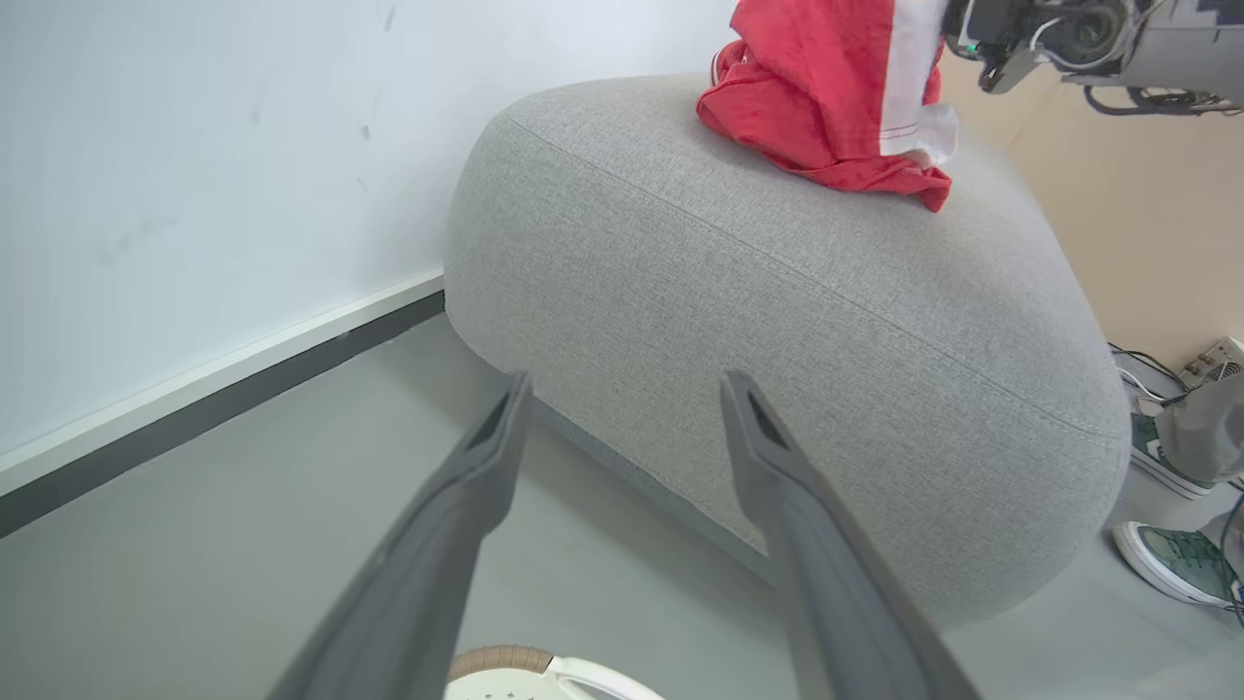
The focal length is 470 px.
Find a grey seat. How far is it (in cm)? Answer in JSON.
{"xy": [778, 291], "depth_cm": 30.2}
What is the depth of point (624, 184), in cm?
32.8
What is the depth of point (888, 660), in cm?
6.1
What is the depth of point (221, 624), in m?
0.335
